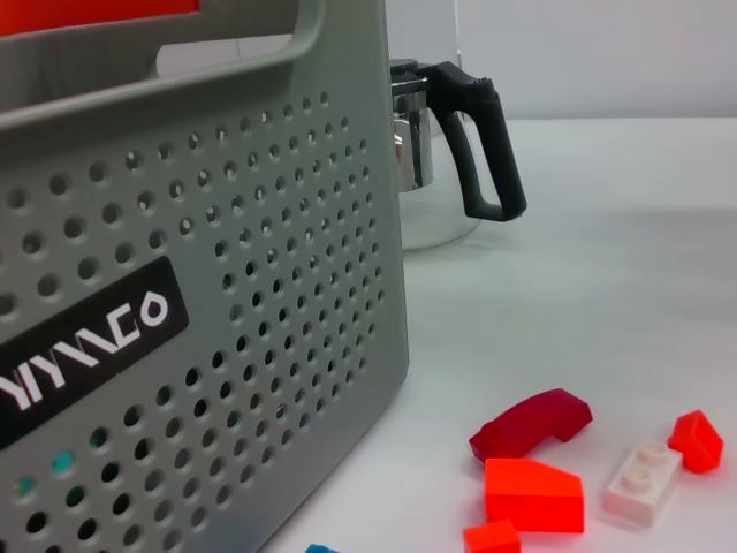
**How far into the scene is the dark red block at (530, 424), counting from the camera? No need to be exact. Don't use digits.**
twenty-seven centimetres

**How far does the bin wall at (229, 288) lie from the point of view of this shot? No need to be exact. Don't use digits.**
twenty-one centimetres

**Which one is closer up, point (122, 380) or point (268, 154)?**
point (122, 380)

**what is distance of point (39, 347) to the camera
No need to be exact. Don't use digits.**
sixteen centimetres

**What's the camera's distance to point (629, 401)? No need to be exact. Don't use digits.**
thirty centimetres

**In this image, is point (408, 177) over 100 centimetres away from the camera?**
no

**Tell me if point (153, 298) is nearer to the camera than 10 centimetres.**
no

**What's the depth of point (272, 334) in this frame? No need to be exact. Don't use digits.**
twenty-two centimetres

